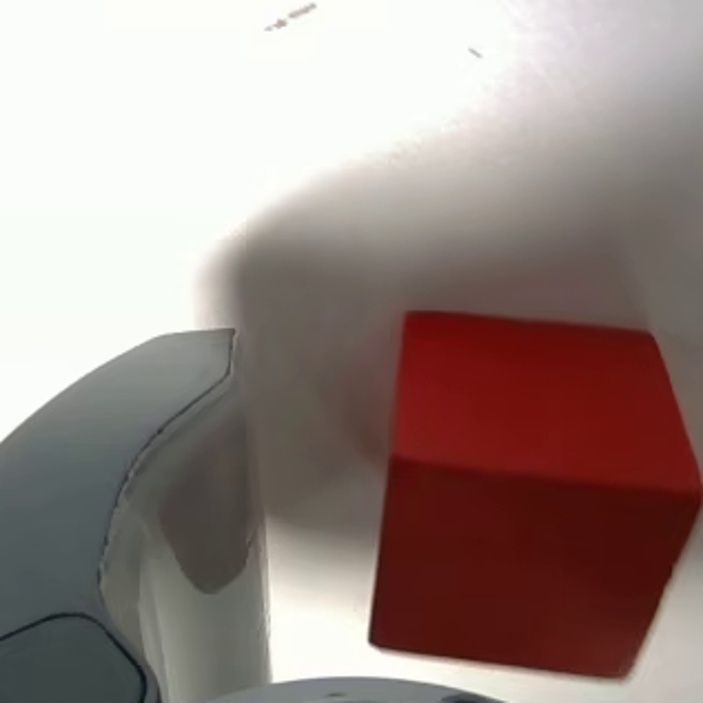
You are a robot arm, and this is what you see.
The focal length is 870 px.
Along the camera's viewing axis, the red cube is 4.5 inches out.
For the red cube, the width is 1.5 inches.
